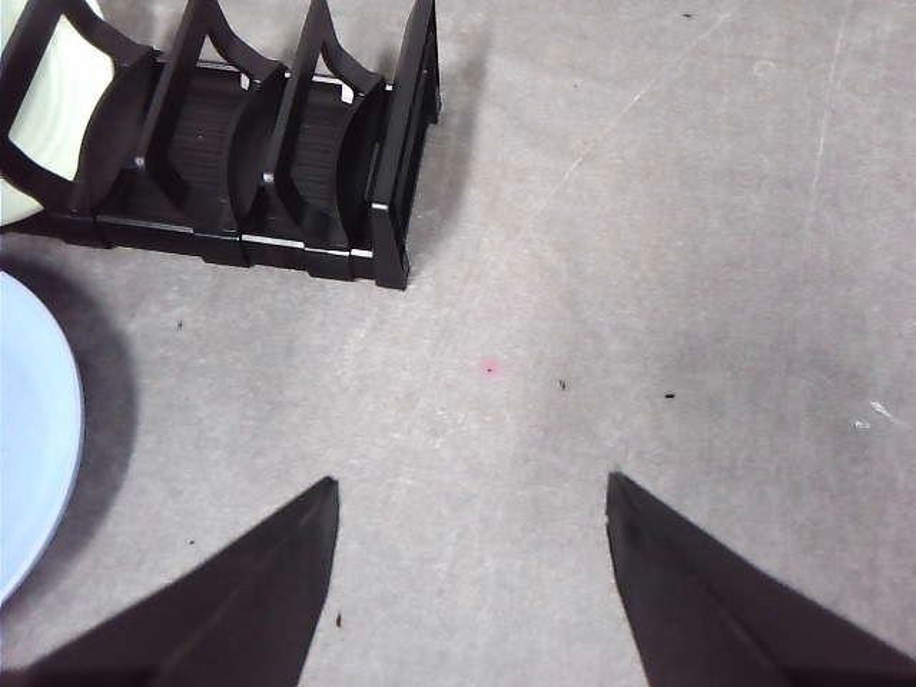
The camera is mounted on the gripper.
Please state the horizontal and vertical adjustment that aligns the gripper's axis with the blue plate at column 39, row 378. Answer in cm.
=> 20.4 centimetres left, 5.6 centimetres down.
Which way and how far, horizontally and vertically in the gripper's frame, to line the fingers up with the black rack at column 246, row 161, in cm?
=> 11.2 centimetres left, 3.9 centimetres up.
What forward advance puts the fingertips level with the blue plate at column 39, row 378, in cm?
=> Approximately 17.6 centimetres.
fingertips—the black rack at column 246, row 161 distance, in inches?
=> Approximately 10.2 inches.
